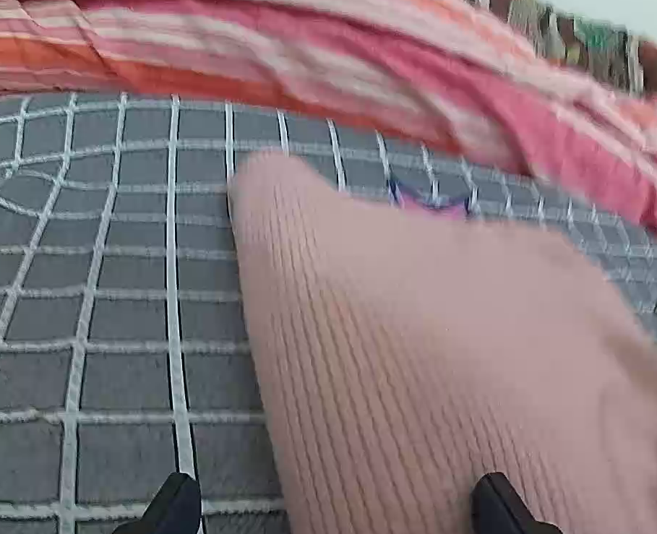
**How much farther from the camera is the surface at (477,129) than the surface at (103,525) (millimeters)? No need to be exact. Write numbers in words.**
Three hundred twenty-four millimetres.

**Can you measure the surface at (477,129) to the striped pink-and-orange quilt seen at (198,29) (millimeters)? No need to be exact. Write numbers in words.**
Two hundred eighty-nine millimetres.

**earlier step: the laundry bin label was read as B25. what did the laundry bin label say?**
the laundry bin label said B25.

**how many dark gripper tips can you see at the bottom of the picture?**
there are two dark gripper tips.

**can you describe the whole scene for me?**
a pale pink ribbed piece of fabric lies on a grey surface with a white grid pattern. behind it there's a bunched-up striped cloth in pink, orange and white. two dark gripper tips poke in at the bottom edge.

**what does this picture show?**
it shows a gripper's view of a pink ribbed cloth item on a grey and white checked surface, with a striped cloth behind it.

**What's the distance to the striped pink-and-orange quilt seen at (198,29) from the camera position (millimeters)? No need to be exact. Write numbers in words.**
Three hundred sixty millimetres.

